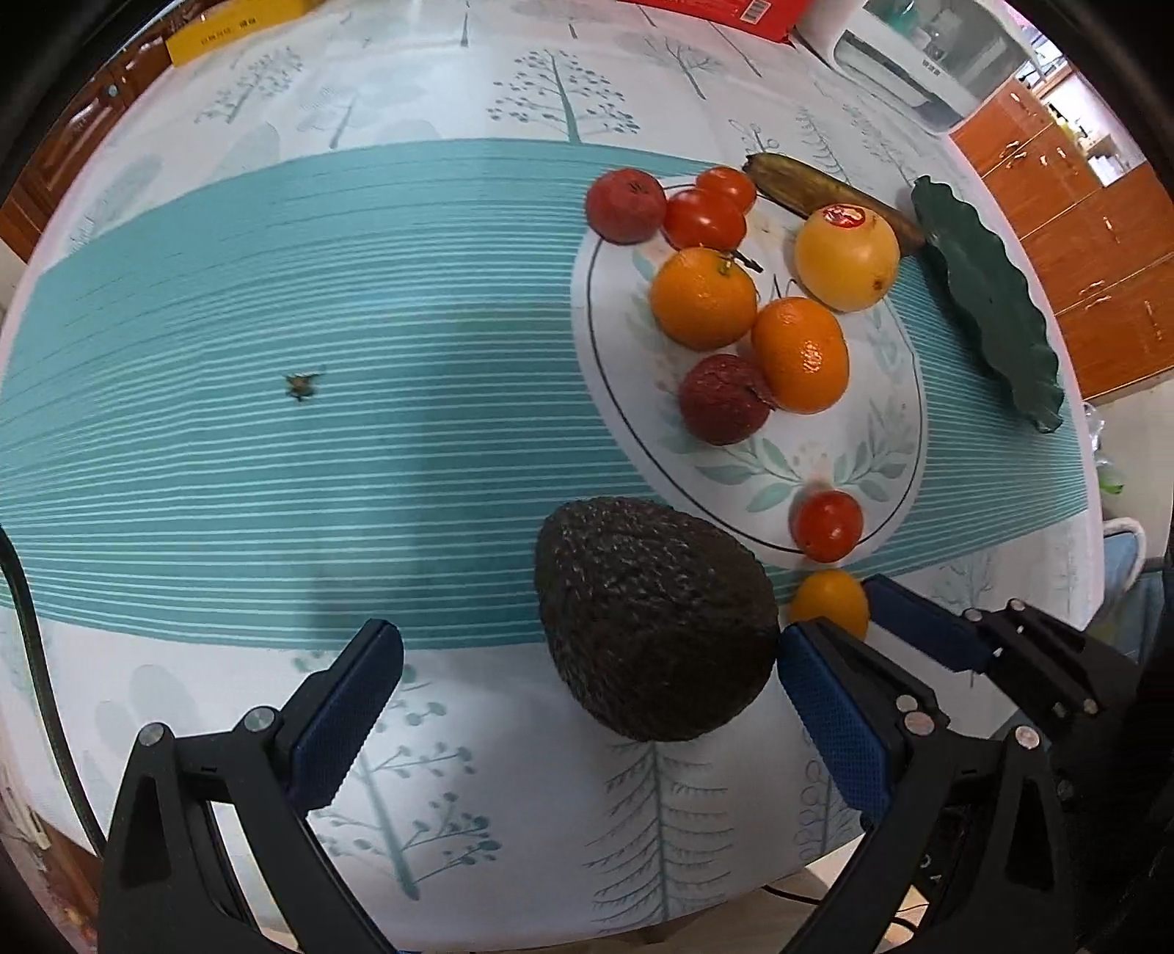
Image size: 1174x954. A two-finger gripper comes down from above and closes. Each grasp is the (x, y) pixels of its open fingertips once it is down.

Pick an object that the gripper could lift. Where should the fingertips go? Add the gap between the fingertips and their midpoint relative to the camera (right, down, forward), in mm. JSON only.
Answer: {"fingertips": [[646, 369], [837, 410]], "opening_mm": 89, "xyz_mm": [66, -41, 161]}

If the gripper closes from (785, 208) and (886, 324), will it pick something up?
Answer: Yes

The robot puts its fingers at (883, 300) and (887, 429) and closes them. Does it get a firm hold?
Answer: No

